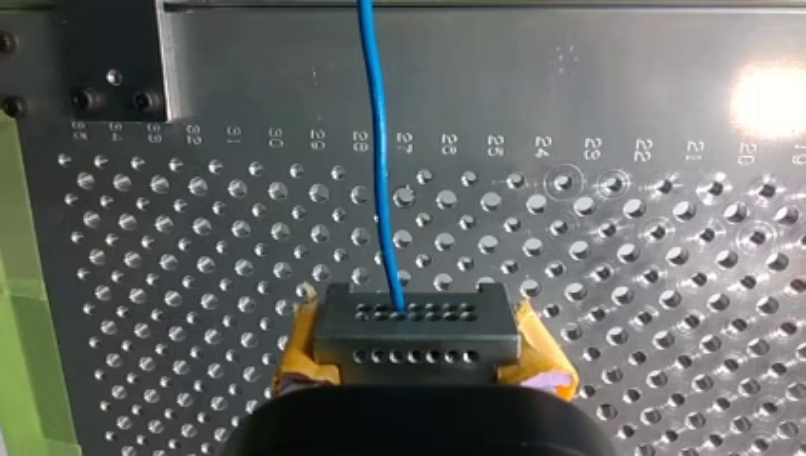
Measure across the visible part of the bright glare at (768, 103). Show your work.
Physical size: about 2.7 cm
Endpoints: (768, 67), (768, 137)
Apparent size = 137 - 67 = 70 px
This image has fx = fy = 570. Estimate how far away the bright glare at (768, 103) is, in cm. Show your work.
Distance = focal length * physical size / apparent size = 570 * 2.7 / 70 = 22.0 cm
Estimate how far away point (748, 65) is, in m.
0.22
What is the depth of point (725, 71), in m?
0.22
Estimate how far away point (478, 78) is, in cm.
24.0
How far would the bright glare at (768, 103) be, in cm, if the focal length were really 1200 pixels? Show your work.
Distance = focal length * physical size / apparent size = 1200 * 2.7 / 70 = 46.3 cm
